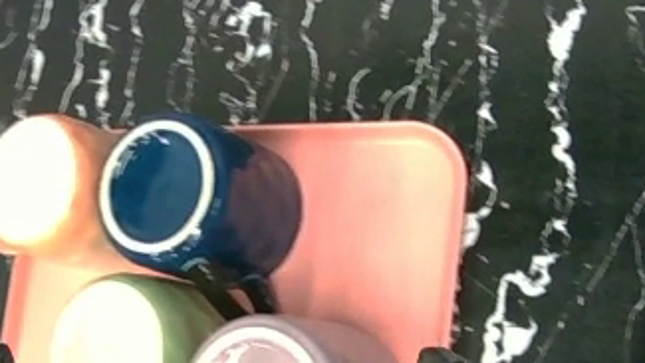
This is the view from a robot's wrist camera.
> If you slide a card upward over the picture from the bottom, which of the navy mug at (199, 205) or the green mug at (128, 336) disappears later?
the navy mug
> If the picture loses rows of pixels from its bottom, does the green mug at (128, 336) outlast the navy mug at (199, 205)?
no
